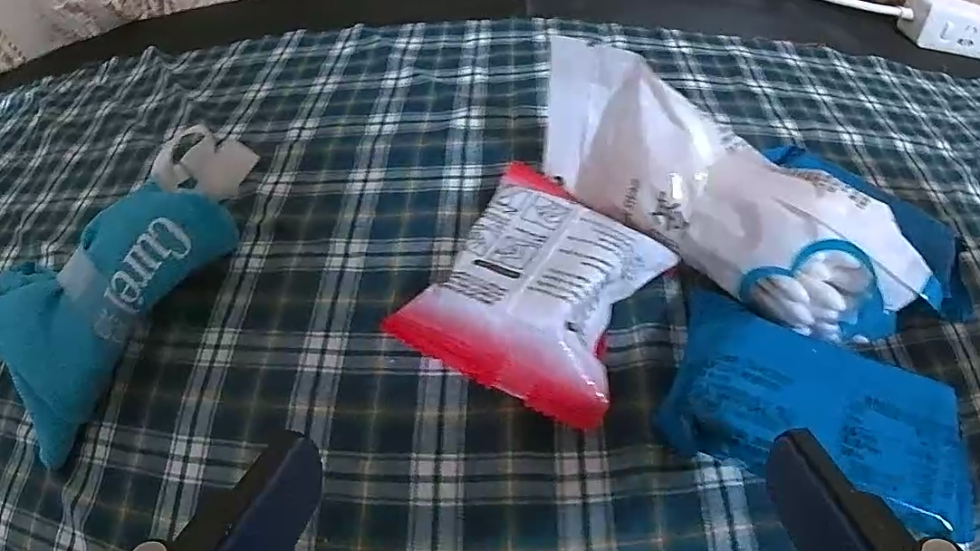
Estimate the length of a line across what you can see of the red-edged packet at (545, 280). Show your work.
True span ≈ 6.0 cm
Edge pixels: (485, 385), (587, 207)
Apparent span = √((587 − 485)² + (385 − 207)²) = 205 px
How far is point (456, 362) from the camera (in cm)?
14.9
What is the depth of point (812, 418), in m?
0.130
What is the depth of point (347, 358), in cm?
15.9
